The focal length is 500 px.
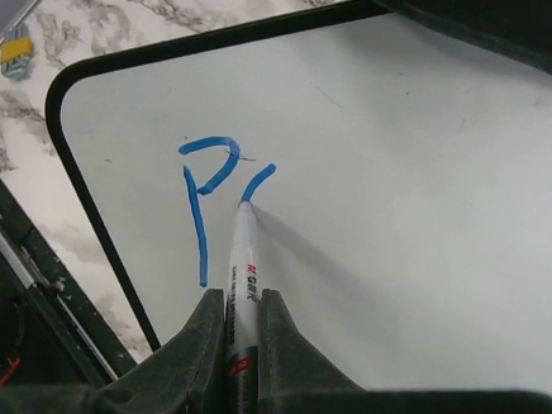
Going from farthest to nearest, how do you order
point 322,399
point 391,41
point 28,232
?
point 28,232 > point 391,41 > point 322,399

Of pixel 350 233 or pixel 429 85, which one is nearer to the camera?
pixel 429 85

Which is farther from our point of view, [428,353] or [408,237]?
[428,353]

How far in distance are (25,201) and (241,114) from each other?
0.358 meters

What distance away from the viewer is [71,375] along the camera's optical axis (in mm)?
391

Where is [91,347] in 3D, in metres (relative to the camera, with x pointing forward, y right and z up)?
(0.408, -0.155, -0.118)

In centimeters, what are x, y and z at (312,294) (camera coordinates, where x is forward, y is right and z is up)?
(20.4, 1.5, -3.6)

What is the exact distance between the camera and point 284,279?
0.659ft

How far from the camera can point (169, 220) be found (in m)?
0.194

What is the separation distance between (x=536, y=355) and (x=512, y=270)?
0.046 metres

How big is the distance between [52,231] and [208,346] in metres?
0.383

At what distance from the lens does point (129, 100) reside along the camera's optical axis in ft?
0.557

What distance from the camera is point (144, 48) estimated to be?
16.1 centimetres

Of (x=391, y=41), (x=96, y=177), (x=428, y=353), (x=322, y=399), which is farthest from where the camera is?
(x=428, y=353)

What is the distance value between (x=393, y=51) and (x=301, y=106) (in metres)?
0.032

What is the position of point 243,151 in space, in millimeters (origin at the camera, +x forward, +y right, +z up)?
(173, -11, 19)

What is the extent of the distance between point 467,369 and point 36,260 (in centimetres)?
38.7

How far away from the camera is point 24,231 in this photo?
455mm

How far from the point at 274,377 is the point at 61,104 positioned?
0.135 m

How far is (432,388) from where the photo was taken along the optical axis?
0.713 feet

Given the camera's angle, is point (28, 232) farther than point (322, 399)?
Yes

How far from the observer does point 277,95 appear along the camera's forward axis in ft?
0.529

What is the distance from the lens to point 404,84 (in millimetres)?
153
